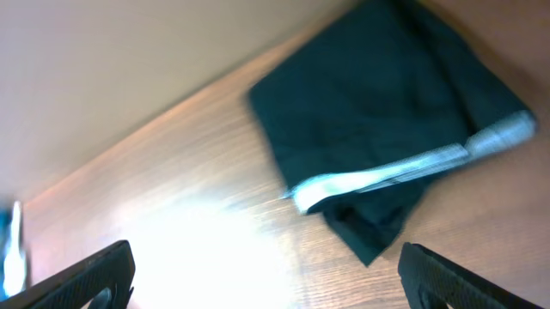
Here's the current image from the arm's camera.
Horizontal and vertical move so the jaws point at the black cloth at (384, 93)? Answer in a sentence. Adjust 11.6 centimeters right and 0.8 centimeters up.
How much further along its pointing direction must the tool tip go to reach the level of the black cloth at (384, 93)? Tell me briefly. Close to 22.0 centimeters.
